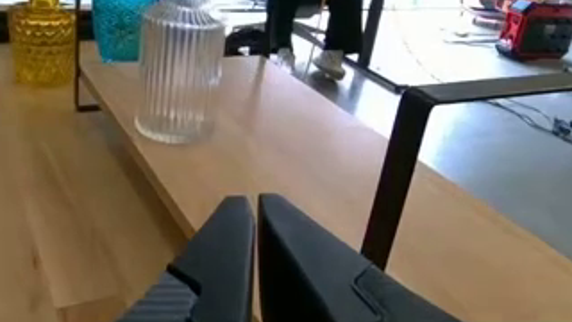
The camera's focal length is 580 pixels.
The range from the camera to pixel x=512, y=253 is 14 inches.
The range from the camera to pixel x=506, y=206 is 93 inches.
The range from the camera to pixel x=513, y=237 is 15 inches.
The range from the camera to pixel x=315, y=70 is 131 inches.
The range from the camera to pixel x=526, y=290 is 13 inches.
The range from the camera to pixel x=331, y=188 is 15 inches.
